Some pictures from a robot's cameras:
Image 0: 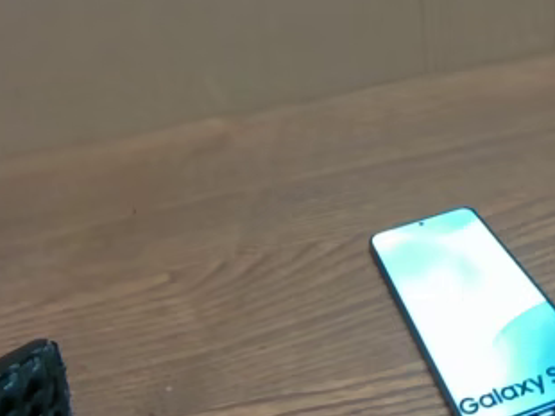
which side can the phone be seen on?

Right.

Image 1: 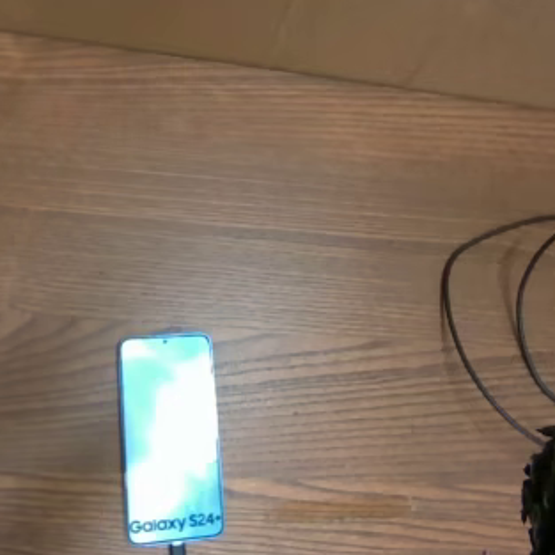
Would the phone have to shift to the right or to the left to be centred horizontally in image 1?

Right.

